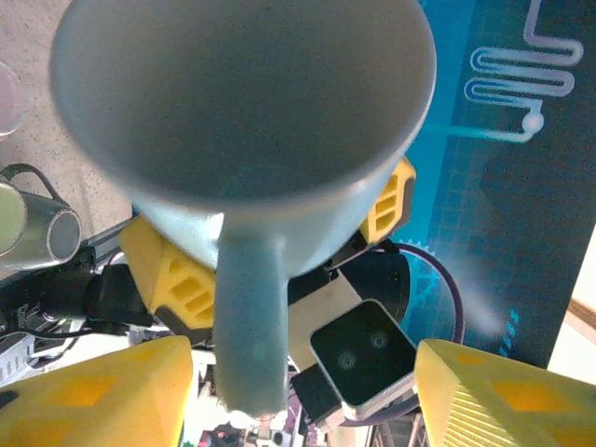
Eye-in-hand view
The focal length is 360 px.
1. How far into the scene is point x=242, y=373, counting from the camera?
About 7.4cm.
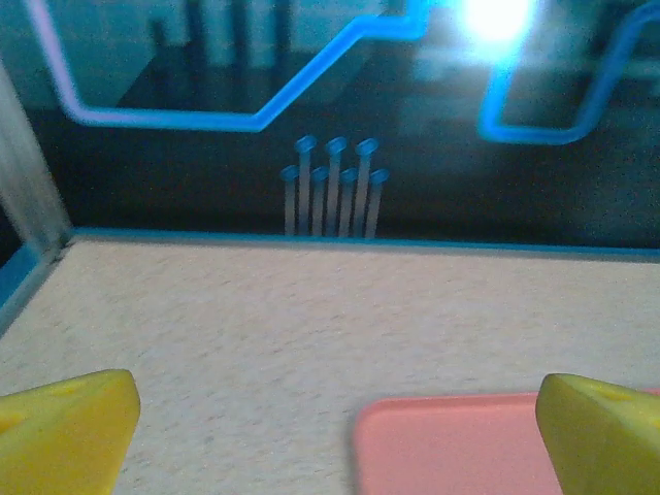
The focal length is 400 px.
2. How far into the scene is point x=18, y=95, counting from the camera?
About 43.8cm.
